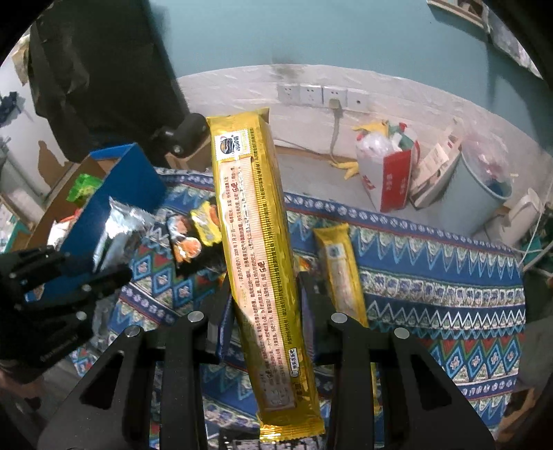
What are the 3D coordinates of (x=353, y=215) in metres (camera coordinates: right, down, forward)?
(0.106, -0.011, 0.251)

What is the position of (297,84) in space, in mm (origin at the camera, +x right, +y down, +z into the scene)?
(104, -494, 636)

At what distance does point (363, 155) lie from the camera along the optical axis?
1.786ft

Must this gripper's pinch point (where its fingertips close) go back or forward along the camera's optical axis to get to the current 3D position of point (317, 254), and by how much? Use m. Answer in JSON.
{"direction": "forward", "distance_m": 0.118}

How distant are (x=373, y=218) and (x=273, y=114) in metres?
0.70

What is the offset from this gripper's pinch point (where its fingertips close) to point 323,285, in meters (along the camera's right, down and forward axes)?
(0.060, 0.030, 0.092)

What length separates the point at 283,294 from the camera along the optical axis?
0.09 meters

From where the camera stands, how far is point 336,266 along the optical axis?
0.675ft

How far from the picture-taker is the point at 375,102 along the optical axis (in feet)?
1.85

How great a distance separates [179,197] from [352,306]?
285 millimetres

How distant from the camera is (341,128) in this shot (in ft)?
2.33

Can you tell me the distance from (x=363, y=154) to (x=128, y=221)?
1.910 ft

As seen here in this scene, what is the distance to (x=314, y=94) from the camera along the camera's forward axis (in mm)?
643

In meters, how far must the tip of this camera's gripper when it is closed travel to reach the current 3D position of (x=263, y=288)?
0.04

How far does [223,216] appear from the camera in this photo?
9.6 cm

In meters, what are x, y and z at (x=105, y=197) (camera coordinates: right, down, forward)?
(-0.225, -0.037, 0.233)

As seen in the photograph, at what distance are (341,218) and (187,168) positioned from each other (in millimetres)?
793

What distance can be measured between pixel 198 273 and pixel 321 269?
0.499 ft

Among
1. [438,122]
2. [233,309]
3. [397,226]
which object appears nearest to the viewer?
[233,309]

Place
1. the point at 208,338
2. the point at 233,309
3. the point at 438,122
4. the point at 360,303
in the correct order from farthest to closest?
the point at 438,122 → the point at 360,303 → the point at 233,309 → the point at 208,338

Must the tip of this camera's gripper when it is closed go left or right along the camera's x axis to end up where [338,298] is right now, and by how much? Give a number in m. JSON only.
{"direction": "right", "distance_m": 0.068}

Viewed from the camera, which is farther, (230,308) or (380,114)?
(380,114)

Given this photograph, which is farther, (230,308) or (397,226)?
(397,226)

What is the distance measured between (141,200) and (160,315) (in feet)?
0.60

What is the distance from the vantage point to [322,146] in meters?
0.82

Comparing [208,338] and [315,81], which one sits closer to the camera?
[208,338]

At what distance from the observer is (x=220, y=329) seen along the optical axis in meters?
0.07
